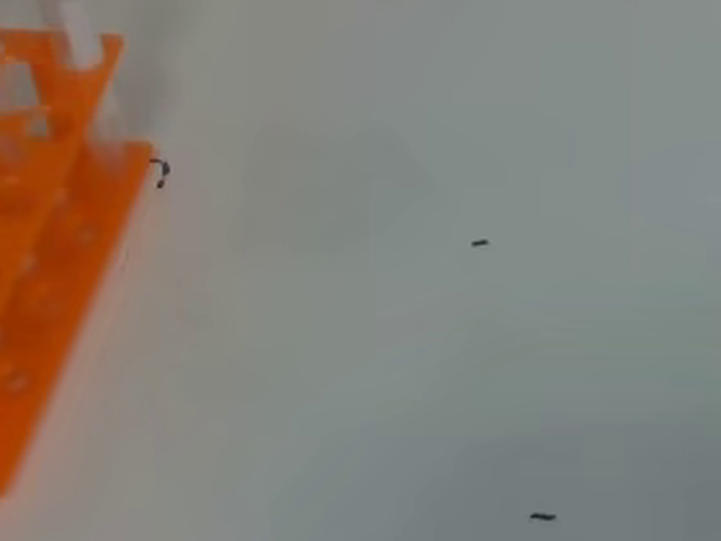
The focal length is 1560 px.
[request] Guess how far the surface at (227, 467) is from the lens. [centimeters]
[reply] 48.4
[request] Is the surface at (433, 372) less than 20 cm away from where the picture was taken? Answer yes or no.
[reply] no
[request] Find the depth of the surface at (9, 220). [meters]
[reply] 0.492
